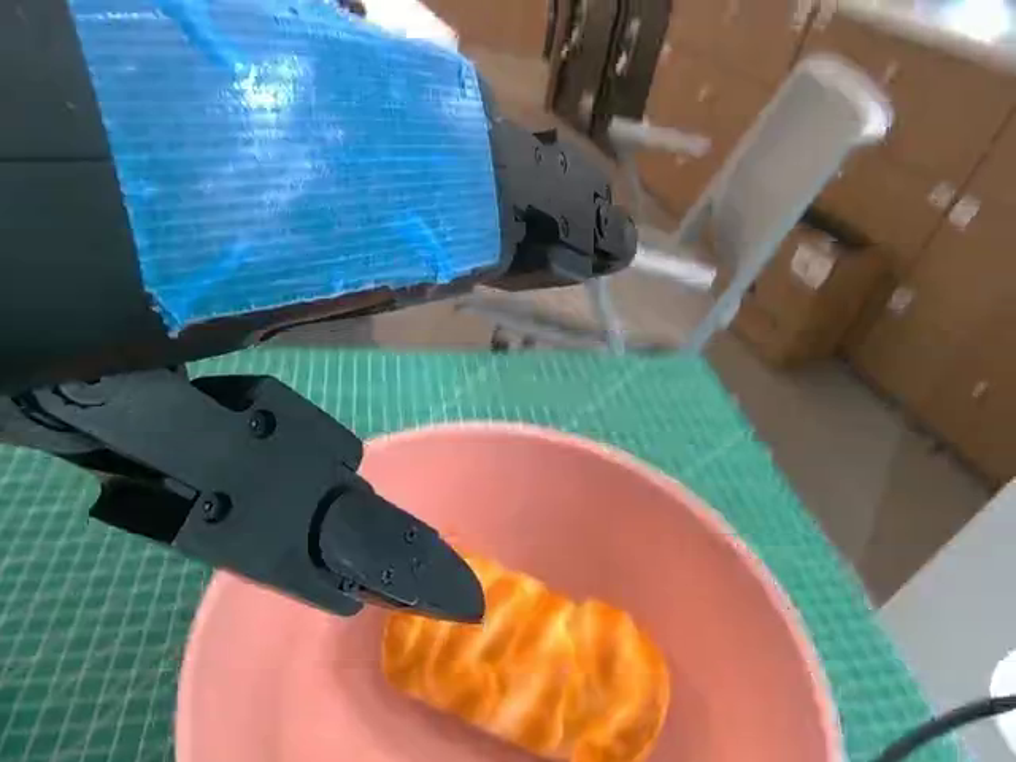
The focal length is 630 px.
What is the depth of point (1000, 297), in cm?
148.1
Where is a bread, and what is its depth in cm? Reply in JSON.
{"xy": [532, 664], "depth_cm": 23.1}
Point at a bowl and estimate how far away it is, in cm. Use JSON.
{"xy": [723, 556], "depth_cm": 24.1}
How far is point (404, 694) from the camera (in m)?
0.256
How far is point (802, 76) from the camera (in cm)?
105.2
